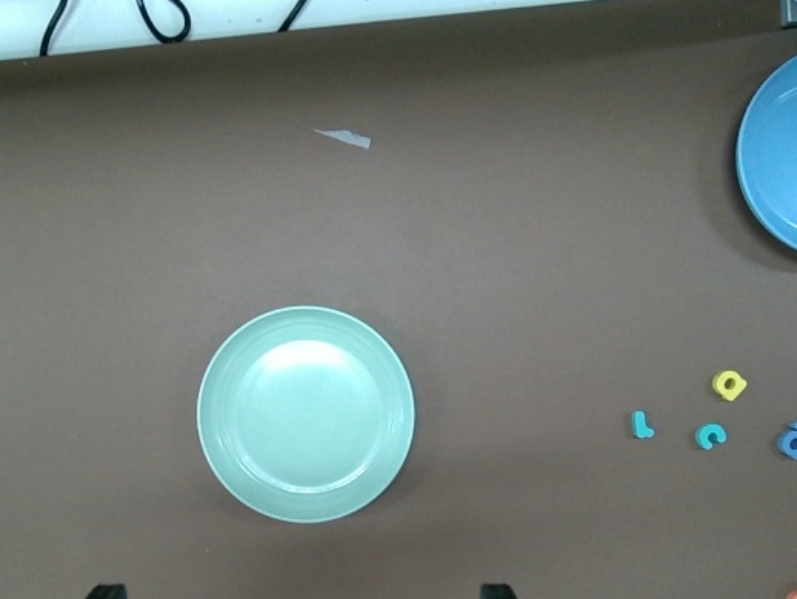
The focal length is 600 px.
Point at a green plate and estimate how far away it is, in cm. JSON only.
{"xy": [305, 399], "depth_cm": 56.3}
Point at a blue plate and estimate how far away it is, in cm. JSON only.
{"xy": [785, 134], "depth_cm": 55.2}
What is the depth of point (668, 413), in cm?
56.3
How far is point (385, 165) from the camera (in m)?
0.565
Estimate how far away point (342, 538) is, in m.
0.570
